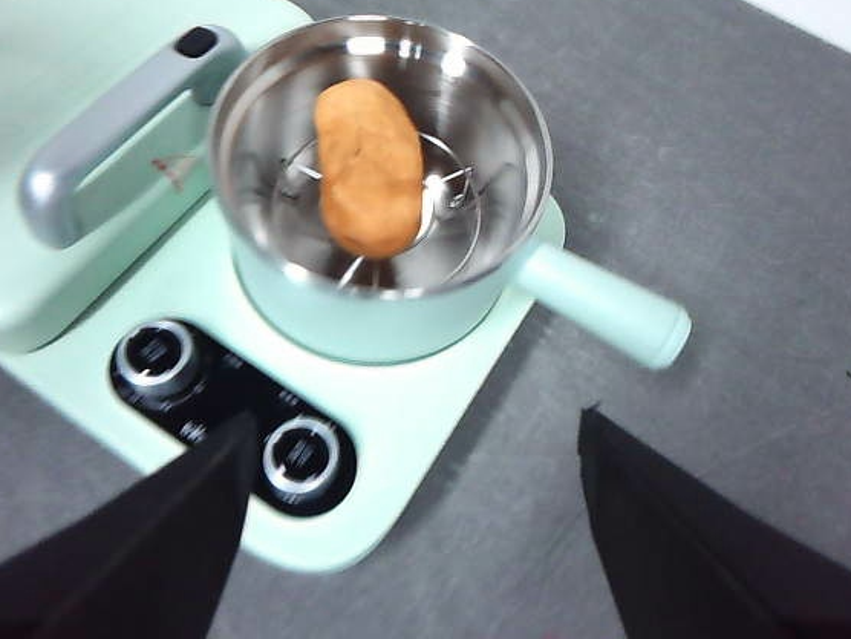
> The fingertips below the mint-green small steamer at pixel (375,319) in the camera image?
Yes.
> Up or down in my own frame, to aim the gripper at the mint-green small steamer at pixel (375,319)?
You'd move down.
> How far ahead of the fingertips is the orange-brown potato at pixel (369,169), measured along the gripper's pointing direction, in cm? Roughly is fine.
20 centimeters.
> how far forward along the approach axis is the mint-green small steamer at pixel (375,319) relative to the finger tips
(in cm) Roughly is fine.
Something like 17 centimeters.
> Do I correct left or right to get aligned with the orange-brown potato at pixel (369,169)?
Pretty sure it's left.
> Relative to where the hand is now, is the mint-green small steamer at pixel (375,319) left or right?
Left.
